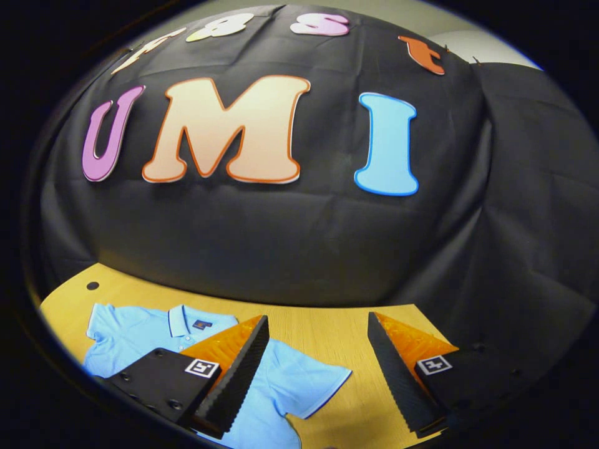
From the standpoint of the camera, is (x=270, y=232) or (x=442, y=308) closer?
(x=270, y=232)

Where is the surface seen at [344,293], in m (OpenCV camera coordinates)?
(0.110, 0.198, 0.469)

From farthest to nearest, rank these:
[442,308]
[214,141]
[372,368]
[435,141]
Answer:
[442,308]
[435,141]
[214,141]
[372,368]

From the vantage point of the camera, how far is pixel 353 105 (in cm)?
37.0

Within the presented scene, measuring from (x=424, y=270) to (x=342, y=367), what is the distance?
405mm

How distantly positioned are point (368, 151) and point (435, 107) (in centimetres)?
32.5

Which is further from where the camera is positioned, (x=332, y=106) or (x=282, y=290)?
(x=282, y=290)

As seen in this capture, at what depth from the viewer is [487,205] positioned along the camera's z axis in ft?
1.48

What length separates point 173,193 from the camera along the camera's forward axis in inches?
14.26

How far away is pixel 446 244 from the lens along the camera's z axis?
0.48m

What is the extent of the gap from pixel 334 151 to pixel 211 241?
33.7 cm

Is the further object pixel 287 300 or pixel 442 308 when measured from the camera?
pixel 442 308

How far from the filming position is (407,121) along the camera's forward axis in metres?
0.39

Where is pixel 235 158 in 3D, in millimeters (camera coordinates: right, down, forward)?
(-128, -146, 360)

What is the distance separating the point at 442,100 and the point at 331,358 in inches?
32.92

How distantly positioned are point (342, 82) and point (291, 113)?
0.17 m

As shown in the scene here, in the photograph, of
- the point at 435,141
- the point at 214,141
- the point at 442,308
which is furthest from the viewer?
the point at 442,308

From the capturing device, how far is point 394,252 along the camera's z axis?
0.45 meters

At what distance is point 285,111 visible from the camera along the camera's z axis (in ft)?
1.15

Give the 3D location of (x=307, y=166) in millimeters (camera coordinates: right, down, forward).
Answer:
(14, -132, 383)

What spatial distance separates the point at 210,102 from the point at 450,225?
28.04 inches

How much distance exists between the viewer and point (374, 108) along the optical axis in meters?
0.37

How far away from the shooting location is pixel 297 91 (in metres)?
0.34
